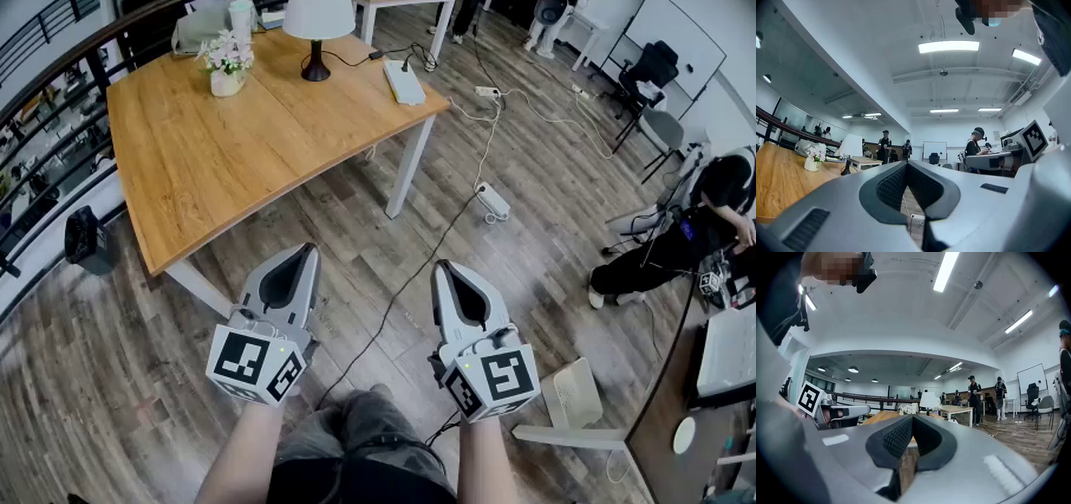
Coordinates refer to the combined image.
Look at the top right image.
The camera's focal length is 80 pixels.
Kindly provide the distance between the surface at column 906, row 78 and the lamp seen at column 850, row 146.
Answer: 2.71 meters
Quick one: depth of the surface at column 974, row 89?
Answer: 2.79 meters
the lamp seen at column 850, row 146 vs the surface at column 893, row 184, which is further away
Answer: the lamp seen at column 850, row 146
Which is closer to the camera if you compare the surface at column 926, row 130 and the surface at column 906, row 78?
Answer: the surface at column 906, row 78
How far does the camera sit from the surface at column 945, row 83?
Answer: 2.74 meters
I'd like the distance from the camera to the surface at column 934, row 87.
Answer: 2.86 meters
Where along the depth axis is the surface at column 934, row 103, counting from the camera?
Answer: 3.75 meters
